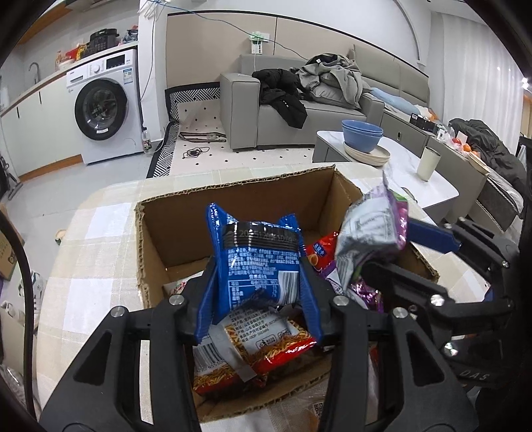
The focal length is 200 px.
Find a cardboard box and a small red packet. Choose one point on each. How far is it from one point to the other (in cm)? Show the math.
Cardboard box: at (172, 234), depth ≈ 23.0 cm
Small red packet: at (320, 254), depth ≈ 21.9 cm
Difference across the image ≈ 17.4 cm
Depth difference = 23.0 − 21.9 = 1.1 cm
Straight-line distance = √(difference across the image² + depth difference²) = √(17.4² + 1.1²) = 17.4 cm
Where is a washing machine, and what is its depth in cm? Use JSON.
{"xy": [115, 95], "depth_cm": 150.5}
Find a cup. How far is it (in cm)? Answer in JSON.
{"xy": [431, 156], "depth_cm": 76.2}
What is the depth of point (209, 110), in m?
2.505
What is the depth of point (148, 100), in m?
1.784
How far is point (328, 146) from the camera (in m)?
1.124
